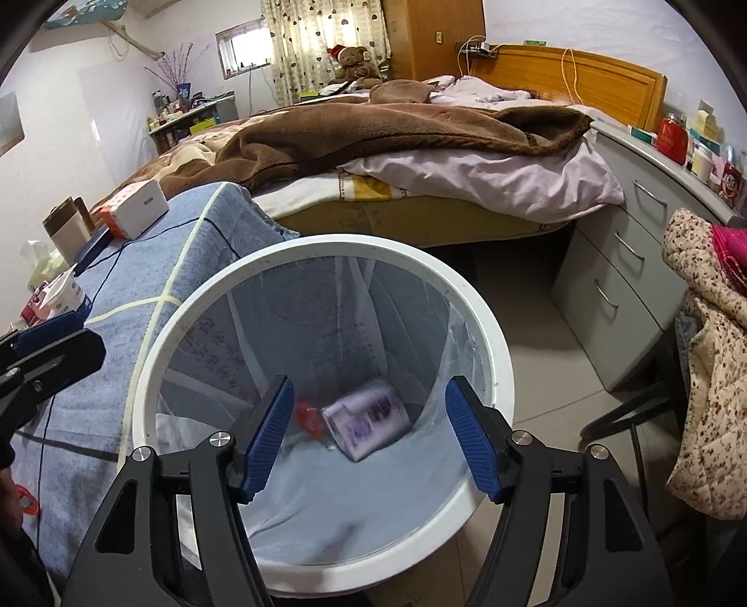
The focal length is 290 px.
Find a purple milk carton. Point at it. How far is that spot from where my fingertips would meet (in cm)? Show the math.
Where the fingertips would meet: at (368, 389), depth ≈ 12.9 cm
Purple milk carton: at (367, 420), depth ≈ 25.3 cm
Ahead = object depth - fingertip depth = 25.3 - 12.9 = 12.4 cm
Right of the fingertips ≈ 0.0 cm
Down from the fingertips ≈ 6.6 cm
Distance = sqrt(ahead^2 + right^2 + down^2) = sqrt(12.4^2 + 0.0^2 + 6.6^2) = 14.0 cm
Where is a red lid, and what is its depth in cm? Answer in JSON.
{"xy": [308, 418], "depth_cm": 27.2}
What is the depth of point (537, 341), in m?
0.699
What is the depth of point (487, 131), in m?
0.516
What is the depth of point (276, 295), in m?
0.244
